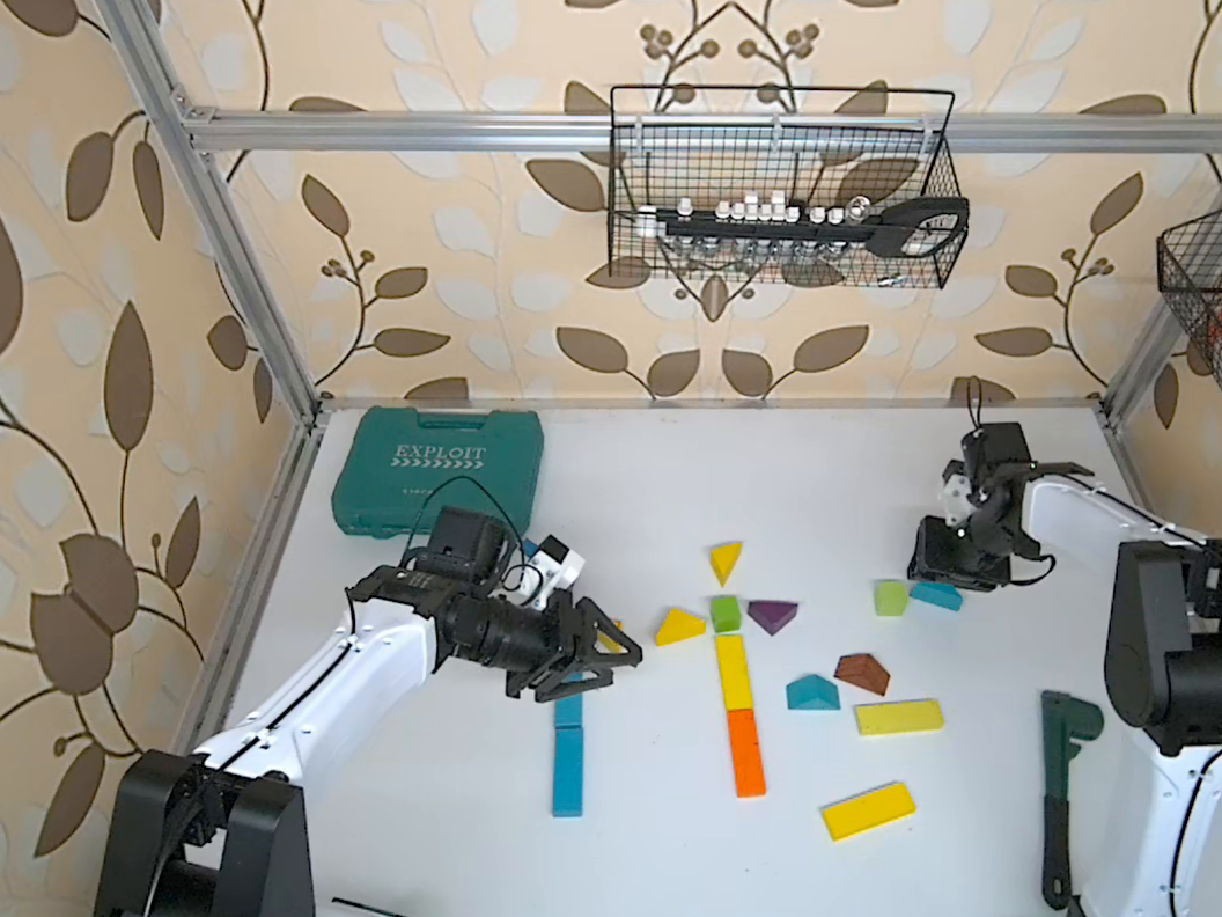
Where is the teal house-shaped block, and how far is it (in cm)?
(812, 694), 93.0 cm
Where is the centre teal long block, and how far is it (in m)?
(567, 735), 0.912 m
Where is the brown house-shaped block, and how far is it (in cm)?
(862, 669), 95.0 cm
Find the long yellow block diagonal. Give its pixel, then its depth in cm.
(731, 650), 98.9 cm
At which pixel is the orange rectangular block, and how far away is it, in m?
(745, 741), 0.905 m
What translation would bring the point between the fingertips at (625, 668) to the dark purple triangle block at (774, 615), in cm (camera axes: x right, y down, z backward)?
16.6, -2.4, -17.9
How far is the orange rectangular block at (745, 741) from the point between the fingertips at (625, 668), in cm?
18.5
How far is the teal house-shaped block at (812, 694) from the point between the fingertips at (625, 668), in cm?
24.0
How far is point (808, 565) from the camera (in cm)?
104.2
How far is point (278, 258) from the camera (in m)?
1.09
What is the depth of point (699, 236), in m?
0.89
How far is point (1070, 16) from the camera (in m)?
0.85
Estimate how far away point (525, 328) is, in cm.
116.4
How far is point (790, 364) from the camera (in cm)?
121.5
